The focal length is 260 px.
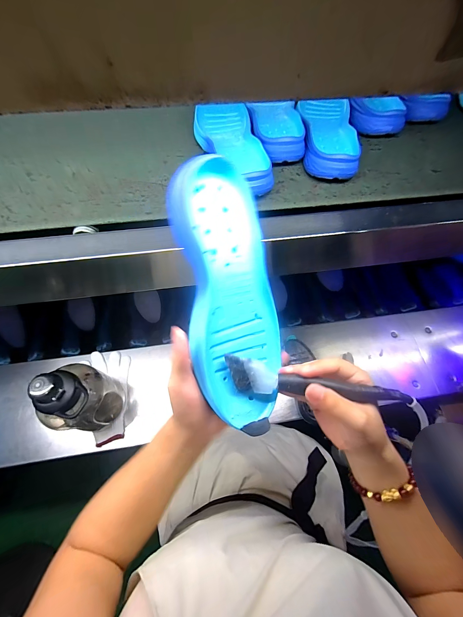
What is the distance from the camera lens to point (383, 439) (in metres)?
0.24

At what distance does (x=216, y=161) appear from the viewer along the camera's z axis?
0.768 feet

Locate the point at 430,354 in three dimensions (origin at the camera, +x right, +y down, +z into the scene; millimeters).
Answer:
(571, 133, 745)

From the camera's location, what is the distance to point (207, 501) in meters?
0.39

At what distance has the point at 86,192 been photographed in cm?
37.3

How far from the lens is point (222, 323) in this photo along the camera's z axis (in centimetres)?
25.3

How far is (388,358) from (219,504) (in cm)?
58.4

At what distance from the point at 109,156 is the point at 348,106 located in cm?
41.7

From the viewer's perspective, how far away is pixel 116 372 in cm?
65.6

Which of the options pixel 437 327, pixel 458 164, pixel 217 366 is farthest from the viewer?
pixel 437 327

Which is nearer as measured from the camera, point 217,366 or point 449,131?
point 217,366

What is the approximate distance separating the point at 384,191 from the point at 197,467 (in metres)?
0.53

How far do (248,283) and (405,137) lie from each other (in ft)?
1.47

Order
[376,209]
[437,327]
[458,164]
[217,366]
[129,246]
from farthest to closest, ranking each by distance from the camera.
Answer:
[437,327]
[458,164]
[376,209]
[129,246]
[217,366]

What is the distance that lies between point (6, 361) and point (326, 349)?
0.86m

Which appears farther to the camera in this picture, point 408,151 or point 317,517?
point 408,151

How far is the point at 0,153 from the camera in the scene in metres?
0.40

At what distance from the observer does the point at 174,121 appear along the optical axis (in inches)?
17.64

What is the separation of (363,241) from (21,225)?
3.304 feet

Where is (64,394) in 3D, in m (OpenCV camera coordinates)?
(-0.287, 0.148, 0.447)

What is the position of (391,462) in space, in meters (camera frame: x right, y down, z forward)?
(0.152, 0.147, 0.248)

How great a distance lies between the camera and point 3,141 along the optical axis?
40.8cm

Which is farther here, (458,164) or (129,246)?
(458,164)
